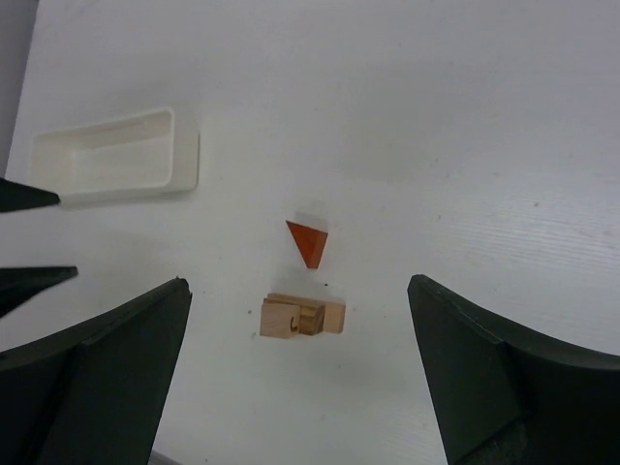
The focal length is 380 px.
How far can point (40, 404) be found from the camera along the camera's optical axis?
68 mm

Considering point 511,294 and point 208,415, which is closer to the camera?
point 511,294

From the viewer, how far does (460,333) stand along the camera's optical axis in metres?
0.098

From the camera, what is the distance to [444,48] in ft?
1.308

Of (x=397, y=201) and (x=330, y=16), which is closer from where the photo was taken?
(x=397, y=201)

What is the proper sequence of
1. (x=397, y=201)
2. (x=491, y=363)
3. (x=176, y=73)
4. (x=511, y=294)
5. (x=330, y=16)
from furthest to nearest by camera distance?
1. (x=176, y=73)
2. (x=330, y=16)
3. (x=397, y=201)
4. (x=511, y=294)
5. (x=491, y=363)

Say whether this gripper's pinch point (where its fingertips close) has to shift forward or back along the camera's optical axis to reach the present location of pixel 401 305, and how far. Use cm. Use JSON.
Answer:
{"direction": "forward", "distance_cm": 24.2}

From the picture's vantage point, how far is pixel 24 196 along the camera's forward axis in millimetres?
299

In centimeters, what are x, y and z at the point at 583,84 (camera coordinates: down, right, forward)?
(-13.8, 25.0, 34.7)

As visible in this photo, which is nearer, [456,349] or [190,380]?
[456,349]

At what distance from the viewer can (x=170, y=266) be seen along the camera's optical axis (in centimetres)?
50.7

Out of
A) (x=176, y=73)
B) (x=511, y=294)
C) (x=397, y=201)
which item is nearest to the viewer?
(x=511, y=294)

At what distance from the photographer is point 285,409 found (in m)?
0.428

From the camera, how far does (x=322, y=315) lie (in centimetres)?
40.0

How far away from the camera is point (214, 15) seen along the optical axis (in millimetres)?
520

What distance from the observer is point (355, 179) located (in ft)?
1.385

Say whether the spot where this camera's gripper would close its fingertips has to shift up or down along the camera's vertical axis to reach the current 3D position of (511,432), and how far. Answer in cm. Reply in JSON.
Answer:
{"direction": "down", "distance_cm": 1.9}

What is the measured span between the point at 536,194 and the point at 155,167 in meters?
0.466

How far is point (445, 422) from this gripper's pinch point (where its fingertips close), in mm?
68

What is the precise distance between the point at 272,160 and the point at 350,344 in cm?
23.2

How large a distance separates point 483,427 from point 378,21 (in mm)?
448

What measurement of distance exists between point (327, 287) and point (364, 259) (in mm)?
52

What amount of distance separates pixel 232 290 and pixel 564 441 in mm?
431

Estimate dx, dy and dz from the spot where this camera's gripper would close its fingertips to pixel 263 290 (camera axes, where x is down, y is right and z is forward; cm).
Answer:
(4.5, -5.2, 30.3)

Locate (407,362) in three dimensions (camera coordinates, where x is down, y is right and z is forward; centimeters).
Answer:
(12.8, 9.6, 38.3)

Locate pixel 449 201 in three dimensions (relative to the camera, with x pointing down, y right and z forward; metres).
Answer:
(-0.033, 0.138, 0.382)

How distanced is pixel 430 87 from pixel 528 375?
388 millimetres
